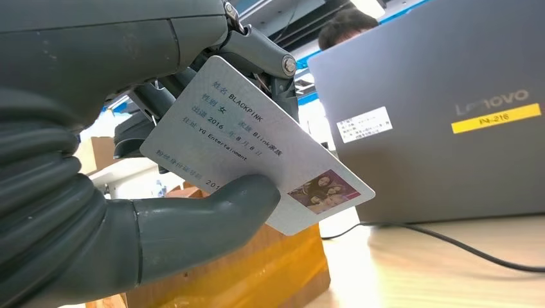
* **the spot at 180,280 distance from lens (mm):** 168
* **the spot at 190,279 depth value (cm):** 17.2
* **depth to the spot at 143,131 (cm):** 76.4
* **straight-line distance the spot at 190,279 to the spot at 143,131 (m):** 0.684
